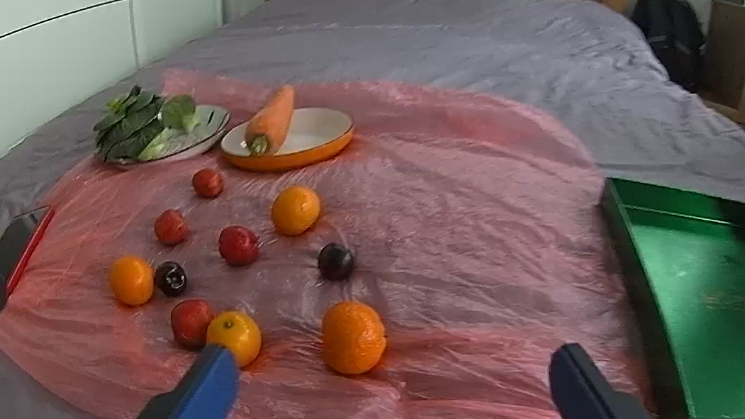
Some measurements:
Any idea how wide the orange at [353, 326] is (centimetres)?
Maybe 3.9 centimetres.
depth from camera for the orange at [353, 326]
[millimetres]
Around 256 millimetres.
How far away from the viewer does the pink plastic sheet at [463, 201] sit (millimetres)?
400 millimetres from the camera.
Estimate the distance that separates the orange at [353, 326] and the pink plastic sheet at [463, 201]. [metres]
They're about 0.188 metres apart.
